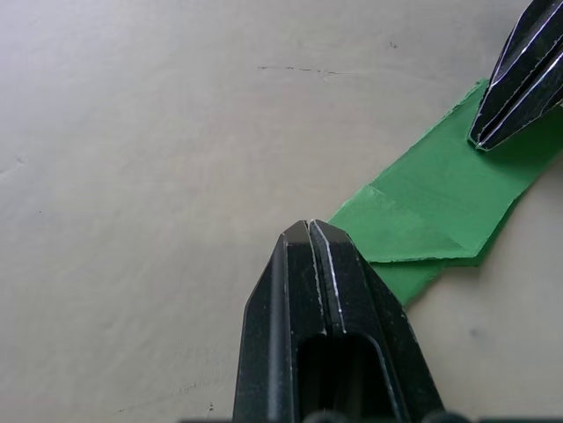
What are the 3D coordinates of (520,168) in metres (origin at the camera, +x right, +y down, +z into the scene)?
(0.085, -0.015, 0.122)

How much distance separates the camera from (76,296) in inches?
3.81

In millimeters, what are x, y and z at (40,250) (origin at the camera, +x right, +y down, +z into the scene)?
(-73, 12, 103)

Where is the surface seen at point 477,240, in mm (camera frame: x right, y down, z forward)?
(61, 9, 107)

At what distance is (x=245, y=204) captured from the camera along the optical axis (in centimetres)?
11.3

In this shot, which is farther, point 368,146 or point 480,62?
point 480,62

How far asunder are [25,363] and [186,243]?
0.050 meters

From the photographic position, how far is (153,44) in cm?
14.8

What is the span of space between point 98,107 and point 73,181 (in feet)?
0.109

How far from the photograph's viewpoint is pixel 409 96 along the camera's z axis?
138 millimetres

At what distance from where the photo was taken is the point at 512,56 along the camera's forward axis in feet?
0.375

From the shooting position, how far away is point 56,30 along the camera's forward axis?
15.0 cm

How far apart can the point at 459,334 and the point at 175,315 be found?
3.12 inches

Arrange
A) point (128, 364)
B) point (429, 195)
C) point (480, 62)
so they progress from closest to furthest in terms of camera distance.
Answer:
point (128, 364) → point (429, 195) → point (480, 62)

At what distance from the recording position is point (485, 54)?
0.152 meters

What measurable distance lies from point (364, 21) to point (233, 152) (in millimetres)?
95

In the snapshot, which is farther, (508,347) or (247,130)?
(247,130)

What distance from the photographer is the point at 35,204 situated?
110 millimetres

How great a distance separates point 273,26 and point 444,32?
79 millimetres

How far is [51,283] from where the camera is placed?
0.322ft

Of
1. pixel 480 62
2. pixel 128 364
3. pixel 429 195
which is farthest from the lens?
pixel 480 62

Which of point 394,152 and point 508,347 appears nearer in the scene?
point 508,347
